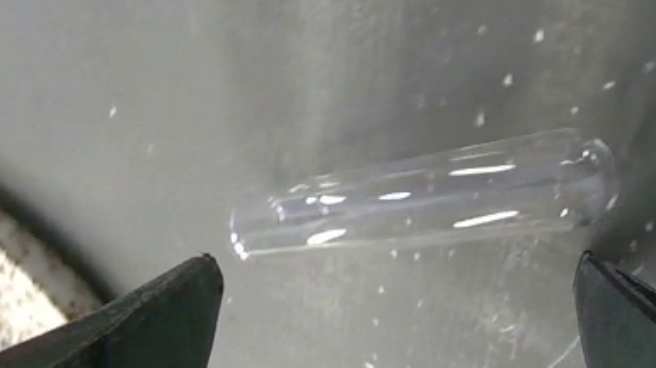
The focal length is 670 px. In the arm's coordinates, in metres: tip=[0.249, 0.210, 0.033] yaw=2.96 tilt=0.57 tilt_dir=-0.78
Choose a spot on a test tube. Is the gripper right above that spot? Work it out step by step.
Test tube: at (544, 181)
Spot straight below the gripper: (437, 220)
Gap right in the picture ≈ 0.025 m
Gap up in the picture ≈ 0.020 m
Picture right, in the arm's axes = (cos(yaw), sin(yaw)) = (cos(2.96), sin(2.96)) = (-0.984, 0.181)
Picture up, in the arm's axes = (-sin(yaw), cos(yaw)) = (-0.181, -0.984)
Move = gap right * picture right + gap up * picture up = 0.025 * (-0.984, 0.181) + 0.020 * (-0.181, -0.984) = (-0.028, -0.015) m
New position = tip + move = (0.249, 0.210) + (-0.028, -0.015) = (0.221, 0.195) m
Distance to move = sqrt((-0.028)^2 + (-0.015)^2) = 0.032 m
Lined up (within 0.02 m)? 0.032 >= 0.02, so no
